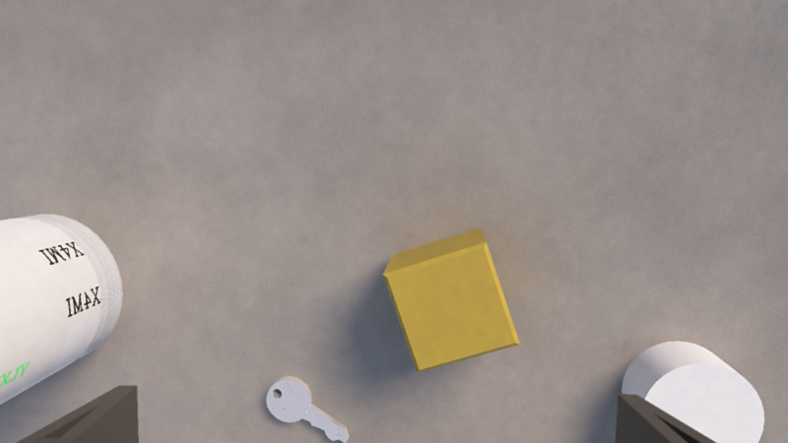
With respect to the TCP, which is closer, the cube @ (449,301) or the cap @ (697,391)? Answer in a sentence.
Of the cube @ (449,301) and the cap @ (697,391), the one the claw is nearest to is the cube.
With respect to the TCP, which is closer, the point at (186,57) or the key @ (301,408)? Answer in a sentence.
Of the point at (186,57) and the key @ (301,408), the one the claw is nearest to is the key @ (301,408).
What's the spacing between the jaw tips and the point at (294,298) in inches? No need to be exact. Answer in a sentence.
The point at (294,298) is located 5 inches from the end effector's fingertips.
